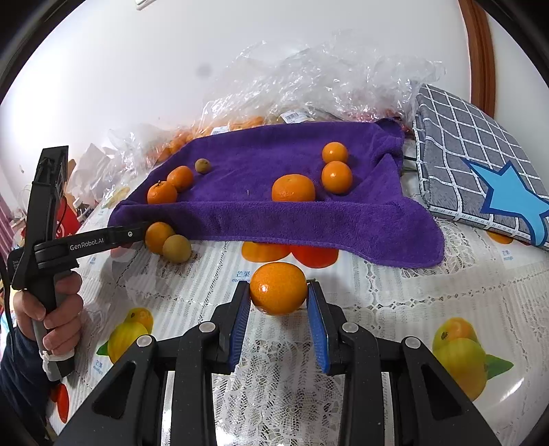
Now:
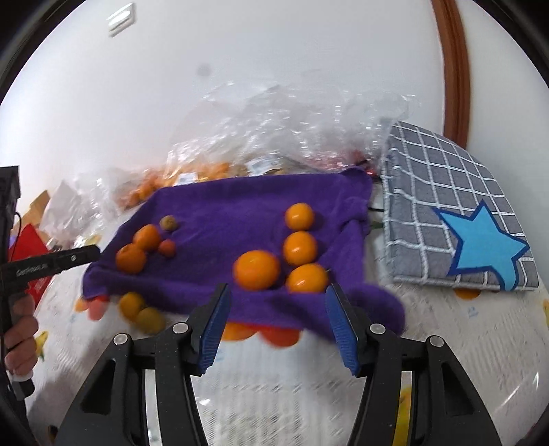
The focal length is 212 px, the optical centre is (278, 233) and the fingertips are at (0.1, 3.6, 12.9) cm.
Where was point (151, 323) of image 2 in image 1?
[179, 252]
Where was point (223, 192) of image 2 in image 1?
[259, 138]
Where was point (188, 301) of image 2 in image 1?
[222, 221]
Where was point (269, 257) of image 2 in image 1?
[306, 179]
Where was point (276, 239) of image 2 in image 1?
[312, 173]
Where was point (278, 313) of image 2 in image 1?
[317, 225]
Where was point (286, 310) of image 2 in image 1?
[325, 222]
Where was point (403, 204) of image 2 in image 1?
[434, 151]
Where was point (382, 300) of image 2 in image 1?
[421, 217]
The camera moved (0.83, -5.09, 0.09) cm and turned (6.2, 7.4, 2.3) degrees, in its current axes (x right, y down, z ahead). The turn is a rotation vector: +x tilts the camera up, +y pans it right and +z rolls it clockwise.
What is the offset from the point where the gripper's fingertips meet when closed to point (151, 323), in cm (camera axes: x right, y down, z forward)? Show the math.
Match in image 1: (179, 252)
Lens distortion: too large to triangulate
Estimated depth ≈ 16.6 cm
Right of the camera ≈ -12.4 cm
Down from the camera ≈ 8.8 cm
Offset = (right, down, depth) - fingertips = (-12.4, 8.8, 16.6) - (0.1, 3.6, 12.9) = (-12.5, 5.2, 3.7) cm
Would closing now pinch that exact spot? no
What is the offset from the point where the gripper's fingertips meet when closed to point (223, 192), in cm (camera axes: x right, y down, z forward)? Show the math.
Match in image 1: (259, 138)
Lens distortion: too large to triangulate
Estimated depth ≈ 32.6 cm
Right of the camera ≈ -8.7 cm
Down from the camera ≈ -6.6 cm
Offset = (right, down, depth) - fingertips = (-8.7, -6.6, 32.6) - (0.1, 3.6, 12.9) = (-8.8, -10.2, 19.7) cm
Would closing now pinch that exact spot? no
